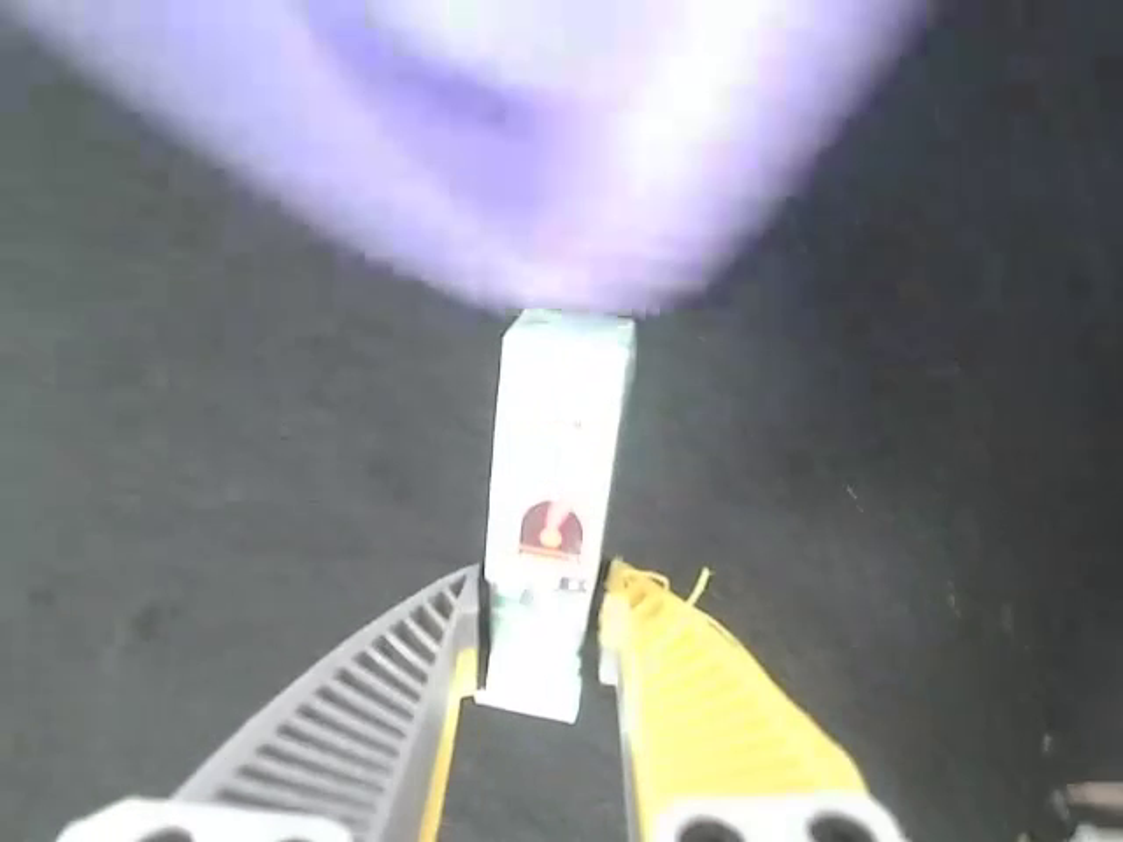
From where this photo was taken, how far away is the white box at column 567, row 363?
approximately 4.6 in
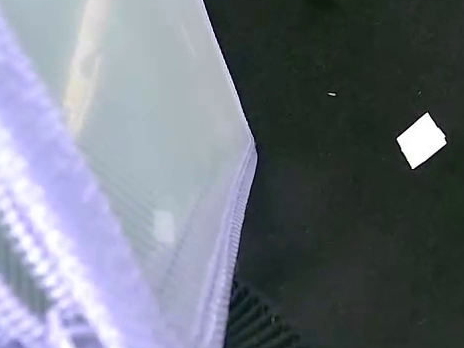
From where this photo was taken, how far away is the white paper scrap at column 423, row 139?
approximately 10.1 in
